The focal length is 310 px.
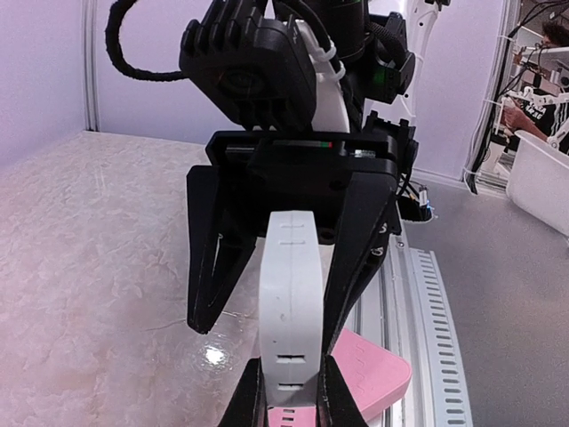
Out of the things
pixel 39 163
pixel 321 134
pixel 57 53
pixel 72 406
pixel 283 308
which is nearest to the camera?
pixel 283 308

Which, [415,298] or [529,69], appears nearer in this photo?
[415,298]

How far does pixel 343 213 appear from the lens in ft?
0.408

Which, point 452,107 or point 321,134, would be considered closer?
point 321,134

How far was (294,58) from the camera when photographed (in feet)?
0.286

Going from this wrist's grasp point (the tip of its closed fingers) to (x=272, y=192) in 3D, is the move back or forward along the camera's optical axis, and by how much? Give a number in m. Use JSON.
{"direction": "forward", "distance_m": 0.064}

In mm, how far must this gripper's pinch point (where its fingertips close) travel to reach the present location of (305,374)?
19

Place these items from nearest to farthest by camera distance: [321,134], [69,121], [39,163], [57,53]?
[321,134], [39,163], [57,53], [69,121]

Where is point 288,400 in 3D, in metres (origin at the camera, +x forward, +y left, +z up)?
(0.078, -0.001, -0.053)

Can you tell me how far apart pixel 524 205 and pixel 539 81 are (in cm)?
30.0

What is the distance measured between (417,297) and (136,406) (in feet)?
1.011

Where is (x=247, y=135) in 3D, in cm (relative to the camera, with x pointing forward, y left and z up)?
(15.9, 2.0, 4.1)

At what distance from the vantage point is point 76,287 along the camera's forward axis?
28.4 cm

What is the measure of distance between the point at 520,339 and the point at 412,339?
0.151 meters

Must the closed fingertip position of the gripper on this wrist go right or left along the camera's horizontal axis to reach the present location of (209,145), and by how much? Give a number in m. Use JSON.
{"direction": "left", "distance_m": 0.043}

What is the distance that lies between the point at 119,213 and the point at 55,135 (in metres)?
0.477

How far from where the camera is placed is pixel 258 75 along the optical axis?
0.288 ft

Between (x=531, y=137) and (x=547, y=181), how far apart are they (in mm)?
269

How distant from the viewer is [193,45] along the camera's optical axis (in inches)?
3.16

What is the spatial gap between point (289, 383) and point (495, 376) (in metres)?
0.290

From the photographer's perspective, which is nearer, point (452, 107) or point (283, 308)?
point (283, 308)

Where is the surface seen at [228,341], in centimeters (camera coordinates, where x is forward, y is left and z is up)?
(26.6, 5.1, -11.5)

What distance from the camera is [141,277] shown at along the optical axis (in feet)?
1.041

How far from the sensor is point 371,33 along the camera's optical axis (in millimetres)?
193

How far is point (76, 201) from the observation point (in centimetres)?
42.5

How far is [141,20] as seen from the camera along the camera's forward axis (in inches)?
24.67

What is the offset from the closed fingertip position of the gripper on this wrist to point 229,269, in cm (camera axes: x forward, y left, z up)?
(6.2, 3.0, 2.3)
